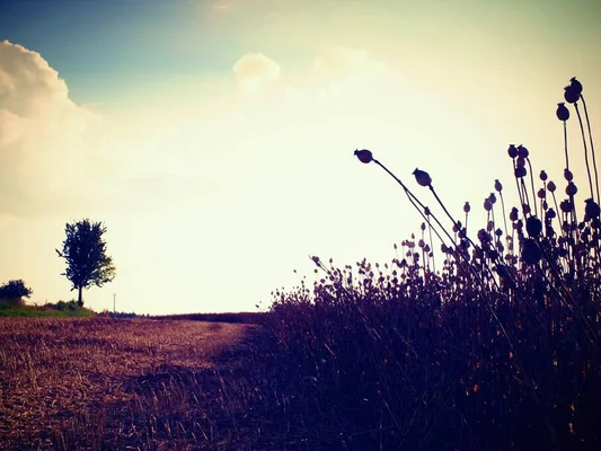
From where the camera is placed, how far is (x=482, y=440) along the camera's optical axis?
2.32m

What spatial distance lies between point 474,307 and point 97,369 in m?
4.71

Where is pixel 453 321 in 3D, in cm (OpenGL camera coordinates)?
(106, -67, -317)

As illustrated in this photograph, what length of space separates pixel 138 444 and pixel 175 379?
2.09 m

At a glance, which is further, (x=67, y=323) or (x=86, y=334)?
(x=67, y=323)

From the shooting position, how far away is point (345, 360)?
391cm

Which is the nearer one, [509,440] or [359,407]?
[509,440]

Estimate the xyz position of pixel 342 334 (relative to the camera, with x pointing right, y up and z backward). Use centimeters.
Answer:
(39, -103, -431)

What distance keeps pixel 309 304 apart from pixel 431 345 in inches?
136

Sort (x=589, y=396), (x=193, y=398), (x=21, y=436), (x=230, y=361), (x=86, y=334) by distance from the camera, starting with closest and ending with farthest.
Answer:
(x=589, y=396) < (x=21, y=436) < (x=193, y=398) < (x=230, y=361) < (x=86, y=334)

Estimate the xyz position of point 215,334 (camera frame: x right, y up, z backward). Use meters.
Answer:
(-1.96, -2.52, -10.43)

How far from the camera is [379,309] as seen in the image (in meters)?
3.98

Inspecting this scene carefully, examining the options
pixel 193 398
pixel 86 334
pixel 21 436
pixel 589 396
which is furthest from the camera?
pixel 86 334

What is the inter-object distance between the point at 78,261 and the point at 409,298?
3876 cm

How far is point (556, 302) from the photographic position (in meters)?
2.59

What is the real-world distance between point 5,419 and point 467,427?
11.6ft

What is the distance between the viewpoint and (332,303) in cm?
535

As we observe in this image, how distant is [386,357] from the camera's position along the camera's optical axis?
3345 millimetres

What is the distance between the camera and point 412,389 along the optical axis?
2747mm

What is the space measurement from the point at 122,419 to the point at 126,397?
81 centimetres

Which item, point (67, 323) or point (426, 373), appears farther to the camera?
point (67, 323)

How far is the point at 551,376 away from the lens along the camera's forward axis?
79.4 inches

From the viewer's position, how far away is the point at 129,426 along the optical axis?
3.51 metres
